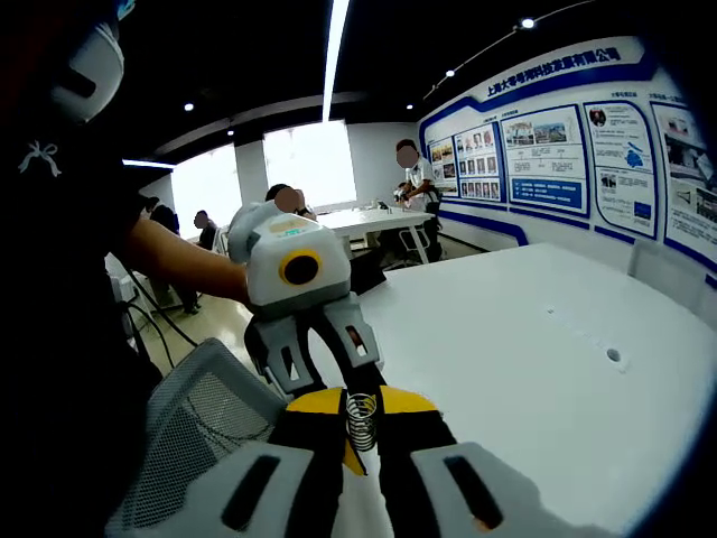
Which is at less depth: the spot at [425, 231] or the spot at [392, 121]?
Answer:
spot at [425, 231]
What's the camera's distance to the spot at [226, 207]? (Unit: metres) Digits only.
Answer:
4.12
is the spot at [482, 169] further away than 4 m from cam
Answer:
No
I'm wondering how far the spot at [482, 169] is from the spot at [353, 169]. (Unit: metres) Digits only.
Answer:
2.48
Depth comparison between the spot at [499, 331] and the spot at [215, 183]: which is farther?
Answer:
spot at [215, 183]
Camera-to-spot at [353, 169] range? (Unit: metres) Digits only.
Answer:
4.27
How far is the spot at [215, 183] to the spot at [499, 331]? (Unit: metres) Digits only.
Answer:
5.23
